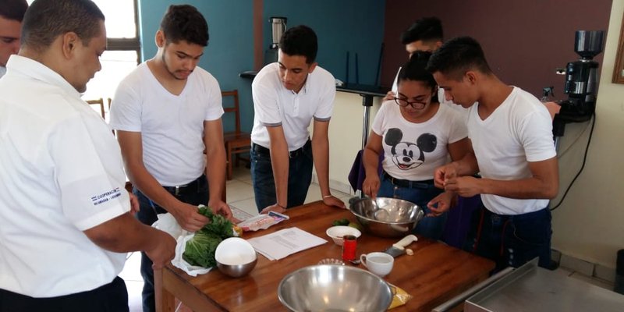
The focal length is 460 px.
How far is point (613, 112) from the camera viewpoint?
2746 millimetres

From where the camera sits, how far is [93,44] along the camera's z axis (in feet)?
3.64

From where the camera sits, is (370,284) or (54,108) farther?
(370,284)

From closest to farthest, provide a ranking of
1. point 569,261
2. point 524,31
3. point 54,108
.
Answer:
1. point 54,108
2. point 569,261
3. point 524,31

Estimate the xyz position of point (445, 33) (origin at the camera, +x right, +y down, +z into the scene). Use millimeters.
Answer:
(1852, -1701, 6387)

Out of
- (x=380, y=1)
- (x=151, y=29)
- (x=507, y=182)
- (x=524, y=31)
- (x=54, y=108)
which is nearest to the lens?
(x=54, y=108)

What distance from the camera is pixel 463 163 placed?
6.18 feet

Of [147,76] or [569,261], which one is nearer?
[147,76]

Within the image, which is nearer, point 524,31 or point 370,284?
point 370,284

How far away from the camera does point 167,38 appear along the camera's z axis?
68.4 inches

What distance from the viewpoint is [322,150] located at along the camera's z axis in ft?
7.57

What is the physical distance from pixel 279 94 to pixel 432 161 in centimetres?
79

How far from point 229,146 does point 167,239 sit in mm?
3495

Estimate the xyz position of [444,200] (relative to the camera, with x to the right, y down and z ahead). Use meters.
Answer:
(0.52, 0.18, 1.81)

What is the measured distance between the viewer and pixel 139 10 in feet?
14.3

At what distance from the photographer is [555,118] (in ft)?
9.26

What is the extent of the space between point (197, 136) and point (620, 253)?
255 centimetres

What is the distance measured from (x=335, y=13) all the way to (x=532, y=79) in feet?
8.60

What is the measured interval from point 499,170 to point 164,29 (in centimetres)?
135

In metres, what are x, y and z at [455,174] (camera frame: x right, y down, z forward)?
(0.54, 0.07, 1.74)

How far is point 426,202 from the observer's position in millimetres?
2014

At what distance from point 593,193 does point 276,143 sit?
2.06 m

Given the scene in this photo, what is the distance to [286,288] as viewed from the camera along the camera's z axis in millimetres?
1273
